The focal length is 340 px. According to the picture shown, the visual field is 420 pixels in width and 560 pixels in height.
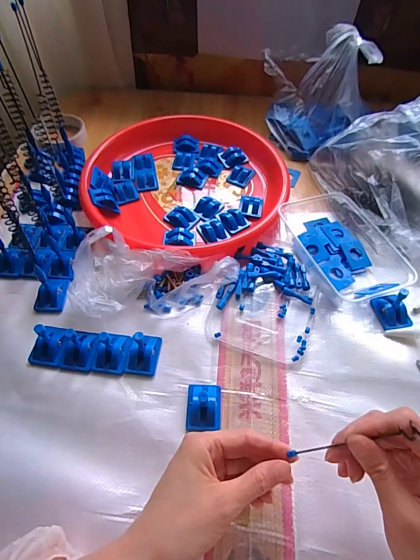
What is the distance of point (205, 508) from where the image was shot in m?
0.243

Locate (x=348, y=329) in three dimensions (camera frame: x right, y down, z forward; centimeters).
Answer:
(16.2, 5.8, 40.3)

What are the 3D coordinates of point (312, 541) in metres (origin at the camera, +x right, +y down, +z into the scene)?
(0.086, 0.220, 0.288)

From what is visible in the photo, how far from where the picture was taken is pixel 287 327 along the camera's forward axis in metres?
0.401

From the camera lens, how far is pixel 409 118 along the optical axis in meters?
0.445

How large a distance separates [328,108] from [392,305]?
1.078 ft

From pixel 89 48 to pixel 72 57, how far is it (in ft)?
0.128

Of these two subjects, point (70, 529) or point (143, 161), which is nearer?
point (70, 529)

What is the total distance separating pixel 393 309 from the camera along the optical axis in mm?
401

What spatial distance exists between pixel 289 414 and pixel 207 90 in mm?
675

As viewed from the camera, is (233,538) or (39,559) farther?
(233,538)

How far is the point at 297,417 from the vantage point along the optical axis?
0.345 meters

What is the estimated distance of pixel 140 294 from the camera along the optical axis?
409 mm

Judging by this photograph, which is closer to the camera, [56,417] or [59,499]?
[59,499]

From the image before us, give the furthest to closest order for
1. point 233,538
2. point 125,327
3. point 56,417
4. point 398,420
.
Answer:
point 125,327, point 56,417, point 233,538, point 398,420

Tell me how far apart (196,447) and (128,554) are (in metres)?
0.079

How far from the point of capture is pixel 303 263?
45.3 cm

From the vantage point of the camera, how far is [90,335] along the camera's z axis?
37.8 centimetres

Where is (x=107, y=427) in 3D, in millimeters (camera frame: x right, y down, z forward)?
(-101, 145, 336)

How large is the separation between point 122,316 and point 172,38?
22.22 inches

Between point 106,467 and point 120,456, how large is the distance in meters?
0.015

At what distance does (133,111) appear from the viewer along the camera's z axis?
678 millimetres

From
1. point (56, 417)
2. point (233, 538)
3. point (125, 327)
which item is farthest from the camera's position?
point (125, 327)
